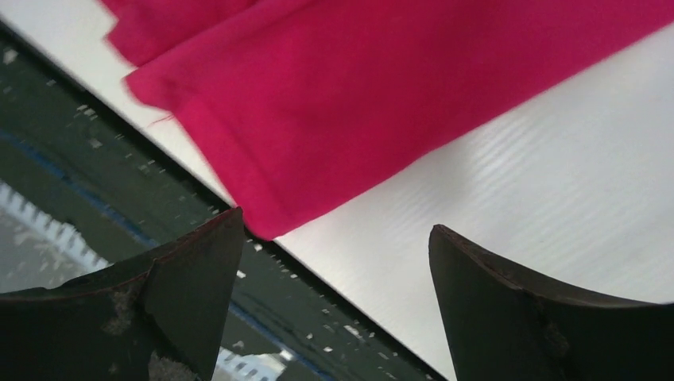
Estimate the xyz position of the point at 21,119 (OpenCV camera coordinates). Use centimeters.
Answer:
(-21.5, -4.9, 23.0)

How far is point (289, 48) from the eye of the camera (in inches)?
6.76

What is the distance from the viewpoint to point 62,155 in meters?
0.235

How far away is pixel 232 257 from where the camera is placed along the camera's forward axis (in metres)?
0.136

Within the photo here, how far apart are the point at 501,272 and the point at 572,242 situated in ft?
0.411

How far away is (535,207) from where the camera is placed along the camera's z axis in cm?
18.1

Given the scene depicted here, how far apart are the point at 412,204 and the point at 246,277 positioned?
0.424ft

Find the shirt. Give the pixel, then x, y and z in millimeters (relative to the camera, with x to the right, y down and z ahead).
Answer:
(358,79), at (9, -56, 171)

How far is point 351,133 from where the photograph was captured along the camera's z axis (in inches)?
7.15

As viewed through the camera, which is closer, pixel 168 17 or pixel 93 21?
pixel 168 17

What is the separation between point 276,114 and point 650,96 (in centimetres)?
17.6

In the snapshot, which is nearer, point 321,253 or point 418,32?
point 418,32

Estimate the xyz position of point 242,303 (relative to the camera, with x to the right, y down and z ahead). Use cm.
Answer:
(-7.2, 8.3, 25.5)

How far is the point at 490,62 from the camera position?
15.4 centimetres

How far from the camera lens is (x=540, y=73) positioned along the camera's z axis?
0.496 ft

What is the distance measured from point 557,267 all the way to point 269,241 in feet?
0.567

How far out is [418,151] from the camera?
17.8 centimetres

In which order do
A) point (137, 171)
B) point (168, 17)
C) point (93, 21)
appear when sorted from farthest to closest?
point (137, 171), point (93, 21), point (168, 17)
